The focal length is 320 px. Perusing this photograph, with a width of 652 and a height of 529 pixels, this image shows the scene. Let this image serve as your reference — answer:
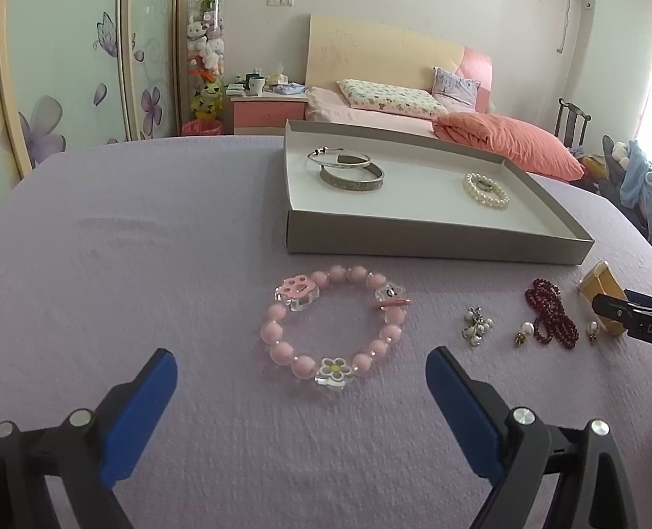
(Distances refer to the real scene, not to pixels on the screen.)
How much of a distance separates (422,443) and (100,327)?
18.9 centimetres

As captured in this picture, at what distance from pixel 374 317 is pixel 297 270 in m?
0.060

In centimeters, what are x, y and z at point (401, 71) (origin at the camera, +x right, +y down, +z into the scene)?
(56.8, -138.1, 191.2)

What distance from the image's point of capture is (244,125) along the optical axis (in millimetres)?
1758

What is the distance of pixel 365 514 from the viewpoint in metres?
0.102

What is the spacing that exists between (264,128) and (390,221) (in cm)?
183.7

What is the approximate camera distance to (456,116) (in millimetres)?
1352

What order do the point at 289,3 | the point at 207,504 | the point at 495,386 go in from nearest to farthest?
the point at 207,504 → the point at 495,386 → the point at 289,3

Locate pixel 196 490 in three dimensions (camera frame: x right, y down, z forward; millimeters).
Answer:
(-53, 97, 99)

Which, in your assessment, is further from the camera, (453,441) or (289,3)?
(289,3)

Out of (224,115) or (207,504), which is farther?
(224,115)

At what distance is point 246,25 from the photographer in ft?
5.202

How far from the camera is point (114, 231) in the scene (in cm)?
21.1

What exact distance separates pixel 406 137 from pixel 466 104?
213.5 cm

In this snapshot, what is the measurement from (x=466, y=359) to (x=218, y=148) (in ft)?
1.103

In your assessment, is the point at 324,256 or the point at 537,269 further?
the point at 537,269

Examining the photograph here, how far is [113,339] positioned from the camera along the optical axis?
145 millimetres

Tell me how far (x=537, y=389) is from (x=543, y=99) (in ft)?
10.968

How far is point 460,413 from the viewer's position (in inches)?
3.21

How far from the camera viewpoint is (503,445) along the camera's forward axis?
6.0 centimetres

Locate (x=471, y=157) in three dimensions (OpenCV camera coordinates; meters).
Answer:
(0.210, -0.152, 0.398)

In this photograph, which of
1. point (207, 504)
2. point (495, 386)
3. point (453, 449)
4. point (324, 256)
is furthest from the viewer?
point (324, 256)

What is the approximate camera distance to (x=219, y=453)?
0.115m
